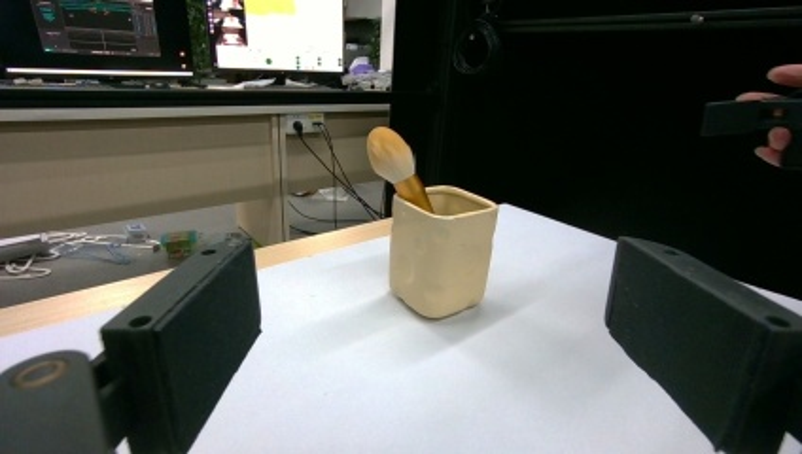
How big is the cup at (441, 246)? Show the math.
True span: about 13.9 cm
Edges: (437, 317), (446, 185)
Span in pixels = sqrt((446 - 437)^2 + (317 - 185)^2) = 132 px
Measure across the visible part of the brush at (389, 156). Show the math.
True span: about 7.7 cm
Edges: (369, 136), (427, 193)
Span in pixels = sqrt((427 - 369)^2 + (193 - 136)^2) = 81 px
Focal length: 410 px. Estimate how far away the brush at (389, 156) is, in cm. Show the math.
Depth = focal length * true span / span in pixels = 410 * 7.7 / 81 = 39.0 cm
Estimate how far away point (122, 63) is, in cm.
155.2
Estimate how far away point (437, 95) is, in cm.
147.5
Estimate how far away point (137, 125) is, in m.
1.32
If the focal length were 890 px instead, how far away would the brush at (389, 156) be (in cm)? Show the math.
Depth = focal length * true span / span in pixels = 890 * 7.7 / 81 = 84.6 cm
